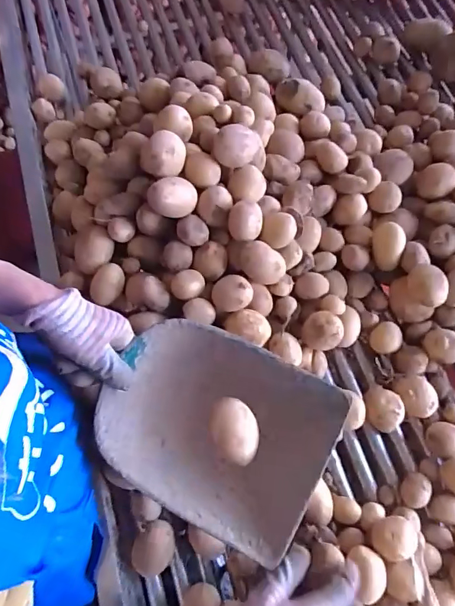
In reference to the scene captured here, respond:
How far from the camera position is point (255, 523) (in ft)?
1.445

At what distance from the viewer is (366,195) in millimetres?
629

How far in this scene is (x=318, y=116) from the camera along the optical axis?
2.192ft

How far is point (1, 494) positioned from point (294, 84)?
0.672 metres

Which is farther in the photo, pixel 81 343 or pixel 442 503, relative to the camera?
pixel 442 503

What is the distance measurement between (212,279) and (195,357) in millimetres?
118

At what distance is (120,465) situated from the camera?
443 mm

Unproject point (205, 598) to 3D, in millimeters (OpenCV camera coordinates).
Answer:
(-23, 321, 474)

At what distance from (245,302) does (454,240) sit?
32.3 centimetres

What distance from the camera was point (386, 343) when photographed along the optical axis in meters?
0.586

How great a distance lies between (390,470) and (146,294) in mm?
383

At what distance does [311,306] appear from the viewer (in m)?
0.592

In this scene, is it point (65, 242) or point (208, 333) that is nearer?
point (208, 333)

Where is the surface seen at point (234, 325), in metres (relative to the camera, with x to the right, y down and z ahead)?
(0.008, 0.027, 0.522)

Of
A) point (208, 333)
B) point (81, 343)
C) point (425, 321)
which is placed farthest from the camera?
point (425, 321)

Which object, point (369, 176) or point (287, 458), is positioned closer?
point (287, 458)

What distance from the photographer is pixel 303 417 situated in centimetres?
47.0

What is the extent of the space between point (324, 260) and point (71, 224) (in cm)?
36.4

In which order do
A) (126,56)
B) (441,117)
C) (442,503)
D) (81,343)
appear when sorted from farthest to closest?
(126,56) > (441,117) > (442,503) > (81,343)

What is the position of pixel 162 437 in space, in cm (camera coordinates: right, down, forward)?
(-7.3, 15.1, 49.1)

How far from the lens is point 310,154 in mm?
651

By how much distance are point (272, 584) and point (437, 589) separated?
20.9cm

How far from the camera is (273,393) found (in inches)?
18.78
